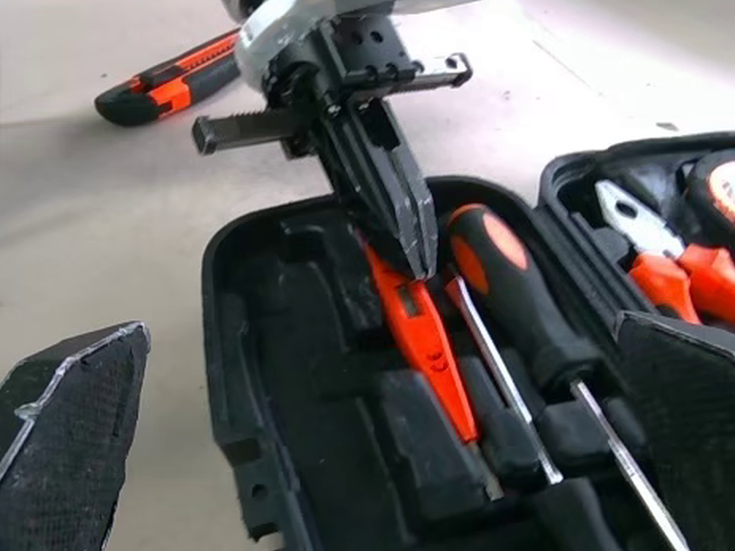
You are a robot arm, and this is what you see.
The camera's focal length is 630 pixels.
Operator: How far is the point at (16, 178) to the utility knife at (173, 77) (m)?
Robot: 0.105 metres
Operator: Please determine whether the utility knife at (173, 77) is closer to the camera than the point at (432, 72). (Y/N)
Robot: N
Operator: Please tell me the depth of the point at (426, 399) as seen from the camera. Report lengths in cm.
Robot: 20.9 centimetres
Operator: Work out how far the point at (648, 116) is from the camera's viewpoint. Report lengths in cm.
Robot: 37.9 centimetres
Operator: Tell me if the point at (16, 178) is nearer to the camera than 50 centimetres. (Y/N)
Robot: Y
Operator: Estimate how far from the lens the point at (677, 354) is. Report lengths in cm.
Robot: 8.6 centimetres
